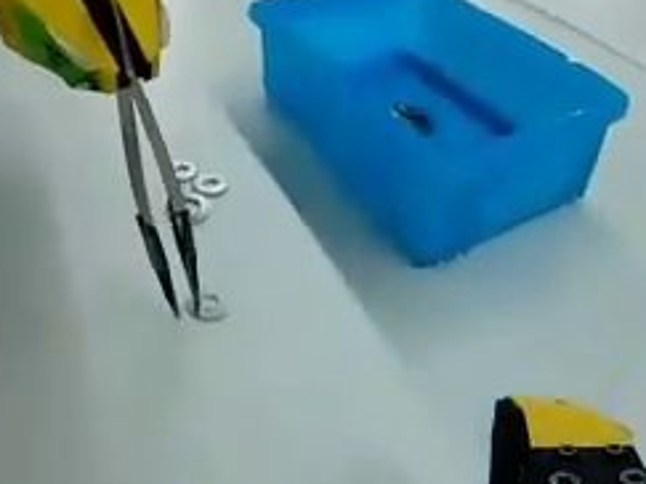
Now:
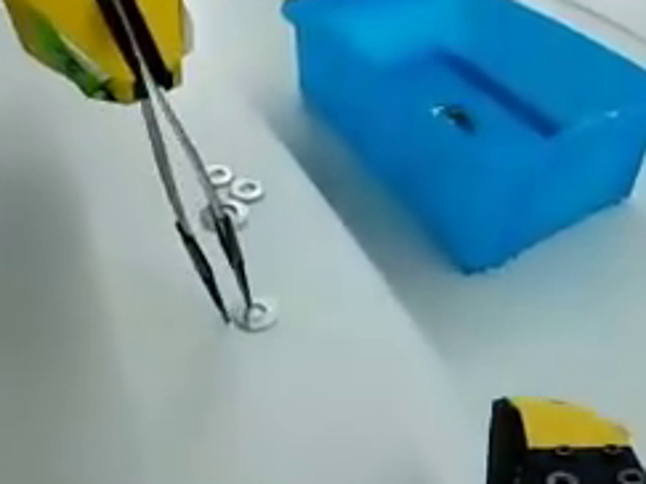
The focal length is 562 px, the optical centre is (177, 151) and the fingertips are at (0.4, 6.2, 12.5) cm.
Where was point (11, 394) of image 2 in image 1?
out of view
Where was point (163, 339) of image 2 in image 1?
[129, 330]
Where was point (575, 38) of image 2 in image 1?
[536, 45]
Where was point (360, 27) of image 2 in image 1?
[324, 31]
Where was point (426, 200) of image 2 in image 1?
[381, 197]
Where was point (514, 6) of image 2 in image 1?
[478, 13]
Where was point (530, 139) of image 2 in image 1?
[486, 139]
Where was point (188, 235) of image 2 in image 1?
[148, 228]
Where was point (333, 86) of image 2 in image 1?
[296, 86]
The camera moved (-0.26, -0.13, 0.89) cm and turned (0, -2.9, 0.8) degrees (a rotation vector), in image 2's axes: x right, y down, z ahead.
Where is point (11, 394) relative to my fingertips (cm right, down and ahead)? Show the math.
Match in image 1: out of view, so can't triangulate
Estimated depth ≈ 17.1 cm
Right of the camera ≈ -5.6 cm
Down from the camera ≈ 8.2 cm
Offset = (right, down, depth) − fingertips = (-5.6, 8.2, 17.1) − (0.4, 6.2, 12.5) = (-6.0, 2.0, 4.6) cm
Would the fingertips close on that exact spot? no
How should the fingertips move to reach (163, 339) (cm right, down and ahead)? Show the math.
Match in image 1: (129, 330)
Lens distortion: small
Without the rotation = (129, 330) rotated by (0, 2.9, -0.8) degrees = (160, 330)
Parallax in y = 330 − 339 = -9 px, too small to triangulate
Estimated depth ≈ 18.4 cm
Right of the camera ≈ -0.5 cm
Down from the camera ≈ 6.4 cm
Offset = (right, down, depth) − fingertips = (-0.5, 6.4, 18.4) − (0.4, 6.2, 12.5) = (-0.9, 0.2, 5.9) cm
Would the fingertips close on that exact spot? no
